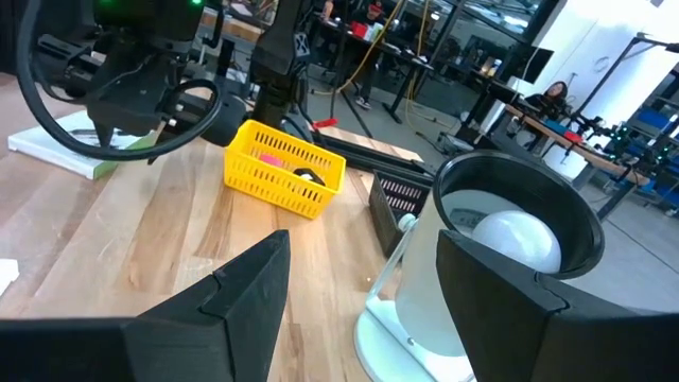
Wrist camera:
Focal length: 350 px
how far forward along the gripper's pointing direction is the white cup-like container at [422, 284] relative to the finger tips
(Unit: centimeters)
About 11.3 centimeters, forward only.

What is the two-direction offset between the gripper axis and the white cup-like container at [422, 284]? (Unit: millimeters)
Move 50 millimeters to the right and 96 millimeters down.

